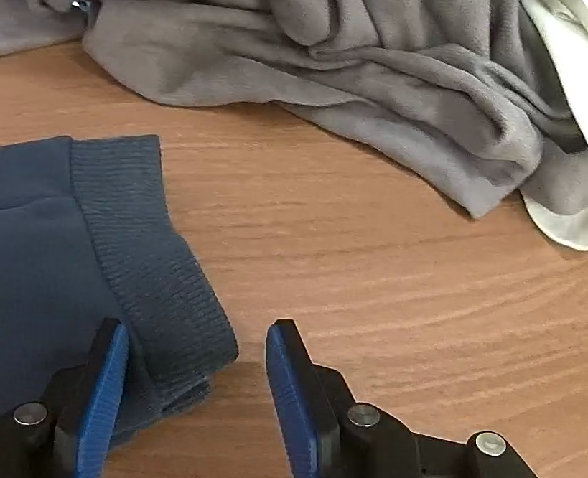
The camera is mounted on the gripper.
Q1. The surface at (x=386, y=70) nearer to the lens than the surface at (x=439, y=399)?
A1. no

Q2. Along the viewing direction, how far away is the surface at (x=143, y=428)? Reply in plain English.
A2. Maybe 12.6 centimetres.

Q3. Is the surface at (x=392, y=225) or the surface at (x=83, y=22) the nearer one? Reply in plain English.
A3. The surface at (x=392, y=225) is in front.

